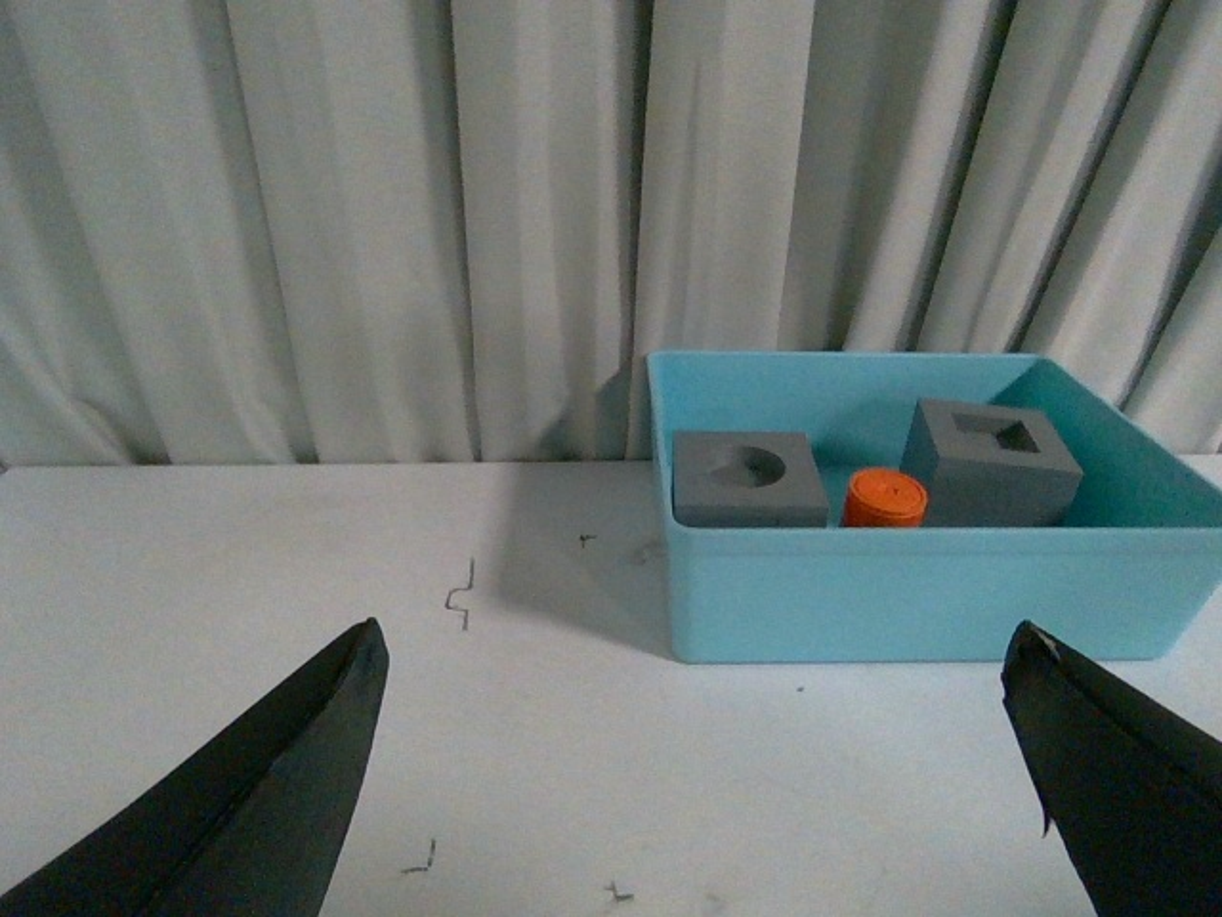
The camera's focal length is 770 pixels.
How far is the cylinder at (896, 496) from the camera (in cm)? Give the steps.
Real span ≈ 4.9 cm
Edges: (846, 496), (928, 496)
Span in pixels = 928 - 846 = 82 px
Depth = focal length × real span / span in pixels = 770 × 4.9 / 82 = 46.0 cm
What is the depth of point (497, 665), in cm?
44.8
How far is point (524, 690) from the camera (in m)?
0.431
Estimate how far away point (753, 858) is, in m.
0.346
